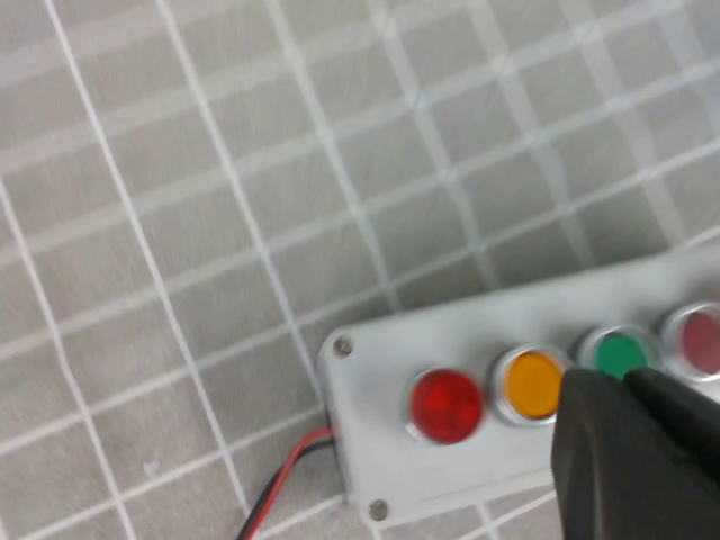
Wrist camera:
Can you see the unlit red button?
Yes
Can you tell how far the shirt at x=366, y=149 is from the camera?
No shirt in this image
